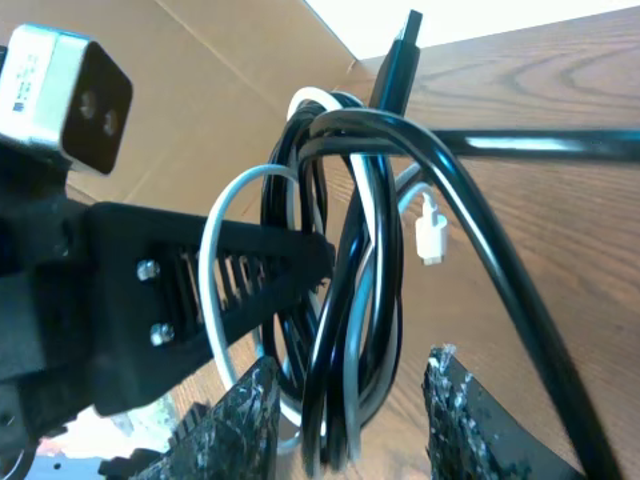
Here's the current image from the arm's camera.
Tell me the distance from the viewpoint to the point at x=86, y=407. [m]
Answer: 0.132 meters
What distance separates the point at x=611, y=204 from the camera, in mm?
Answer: 375 millimeters
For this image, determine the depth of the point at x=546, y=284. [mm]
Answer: 381 millimeters
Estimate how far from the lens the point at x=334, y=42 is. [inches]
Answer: 39.1 inches
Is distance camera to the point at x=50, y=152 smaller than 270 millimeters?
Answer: Yep
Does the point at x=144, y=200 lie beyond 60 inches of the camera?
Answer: Nope
